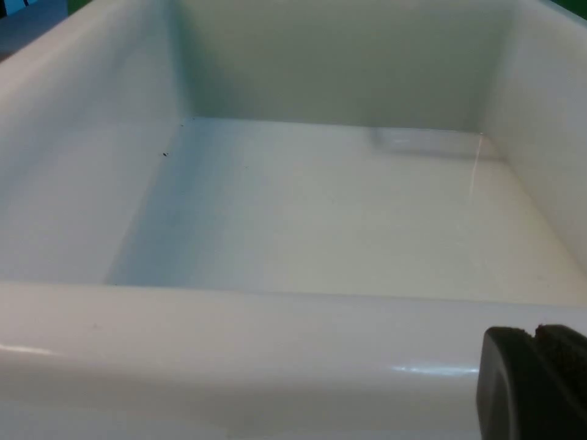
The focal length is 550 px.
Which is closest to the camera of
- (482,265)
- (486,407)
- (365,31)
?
(486,407)

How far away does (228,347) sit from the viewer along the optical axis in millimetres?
142

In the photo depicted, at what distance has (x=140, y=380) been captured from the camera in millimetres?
141

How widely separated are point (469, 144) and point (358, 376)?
0.48m

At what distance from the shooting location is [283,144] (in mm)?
544

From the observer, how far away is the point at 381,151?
1.790 ft

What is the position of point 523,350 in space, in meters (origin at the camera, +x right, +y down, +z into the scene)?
(0.043, 0.024, 0.101)

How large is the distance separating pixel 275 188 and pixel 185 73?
6.87 inches

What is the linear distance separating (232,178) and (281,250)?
0.368 ft

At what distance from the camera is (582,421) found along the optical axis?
0.279ft

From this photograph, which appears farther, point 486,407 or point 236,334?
point 236,334

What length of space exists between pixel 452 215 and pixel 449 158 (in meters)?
0.11

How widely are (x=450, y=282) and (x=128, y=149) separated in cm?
25.1

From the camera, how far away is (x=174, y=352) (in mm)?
142

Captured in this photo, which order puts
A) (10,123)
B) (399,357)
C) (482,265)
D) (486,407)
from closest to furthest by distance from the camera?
1. (486,407)
2. (399,357)
3. (10,123)
4. (482,265)

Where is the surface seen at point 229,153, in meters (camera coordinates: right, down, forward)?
(-0.060, -0.063, 0.523)

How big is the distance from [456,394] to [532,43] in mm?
470

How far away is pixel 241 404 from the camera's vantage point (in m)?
0.14

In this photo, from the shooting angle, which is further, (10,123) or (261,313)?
(10,123)

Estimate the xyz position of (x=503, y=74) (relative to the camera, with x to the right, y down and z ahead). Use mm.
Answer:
(214, -149, 560)

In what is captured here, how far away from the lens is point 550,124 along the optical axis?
469 millimetres

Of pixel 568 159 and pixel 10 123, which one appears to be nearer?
pixel 10 123

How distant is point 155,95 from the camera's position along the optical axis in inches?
18.95
